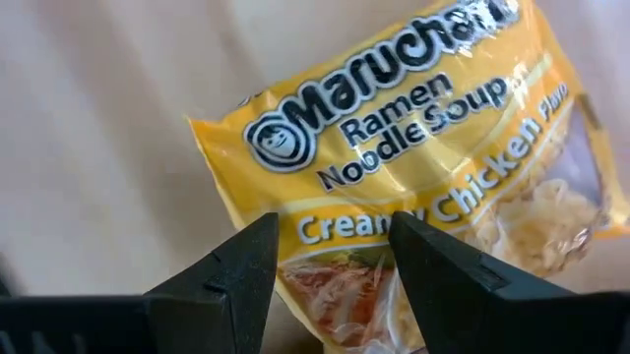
**How far into the scene is the yellow Creamy Chicken packet at (413,187), counting from the camera? Give it in centimetres. Roughly is fine. Reply in plain English.**
It's roughly 11 cm from the lens.

**Side of the yellow Creamy Chicken packet at (413,187) with respect to the end effector: left or right? Reply in plain English.**
I'm going with right.

